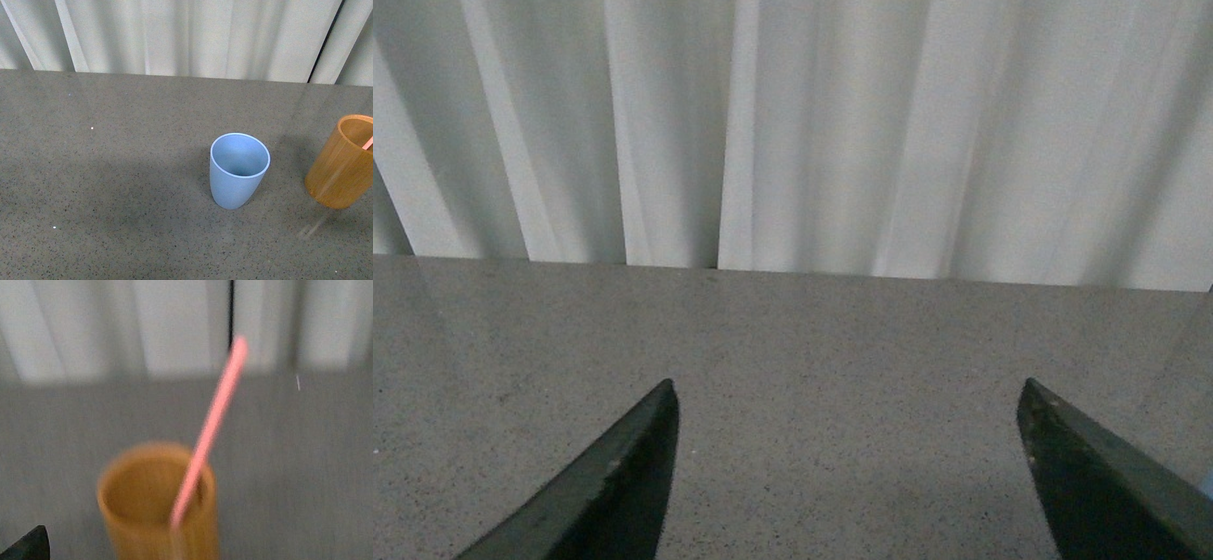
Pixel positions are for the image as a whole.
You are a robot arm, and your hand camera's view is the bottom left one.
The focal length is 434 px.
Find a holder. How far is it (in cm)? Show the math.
Pixel: (163, 556)
Opposite edges: (115, 553), (215, 519)
Span in the image = √((215 − 115)² + (553 − 519)²) = 106 px
Real span ≈ 7.1 cm
Distance = focal length × real span / span in the image = 434 × 7.1 / 106 = 29.1 cm
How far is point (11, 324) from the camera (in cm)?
61.2
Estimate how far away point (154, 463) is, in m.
0.309
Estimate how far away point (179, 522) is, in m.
0.273
